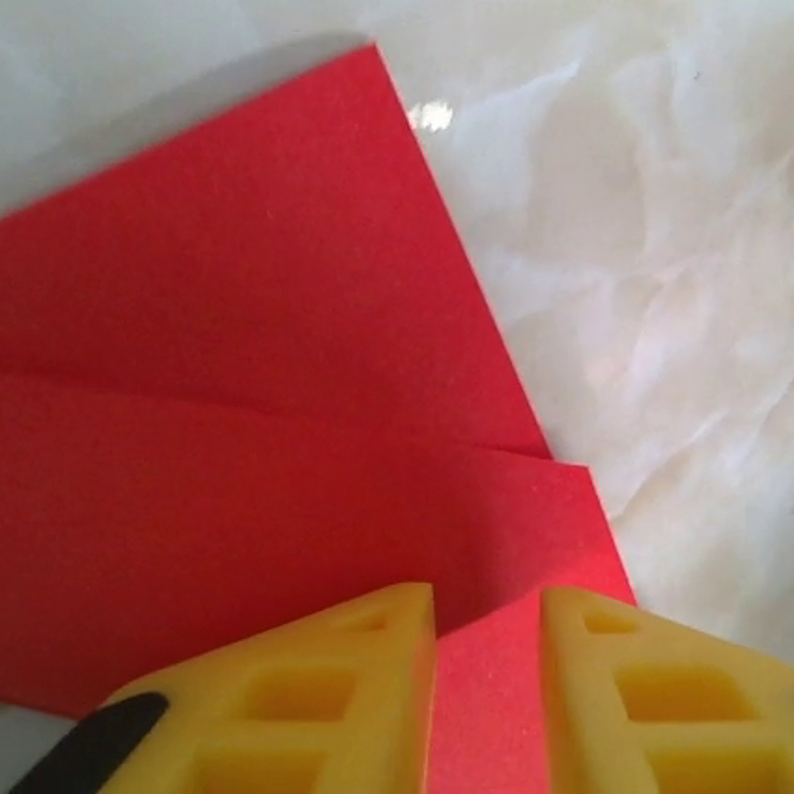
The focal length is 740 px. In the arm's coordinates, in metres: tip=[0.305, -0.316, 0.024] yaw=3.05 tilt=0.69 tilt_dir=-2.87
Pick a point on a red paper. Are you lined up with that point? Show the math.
Red paper: pixel (268, 262)
Going straight down, the gripper lands at: (476, 610)
Gap right in the image ≈ -0.024 m
Gap up in the image ≈ 0.046 m
Image right, in the arm's axes = (cos(yaw), sin(yaw)) = (cos(3.05), sin(3.05)) = (-0.996, 0.091)
Image up, in the arm's axes = (-sin(yaw), cos(yaw)) = (-0.091, -0.996)
Move = gap right · image right + gap up · image up = -0.024 · (-0.996, 0.091) + 0.046 · (-0.091, -0.996) = (0.020, -0.048) m
Target = tip + move = (0.305, -0.316) + (0.020, -0.048) = (0.325, -0.364) m
Length of the move = √(0.020² + (-0.048)²) = 0.052 m
Lined up (within 0.02 m)? 0.052 ≥ 0.02, so no
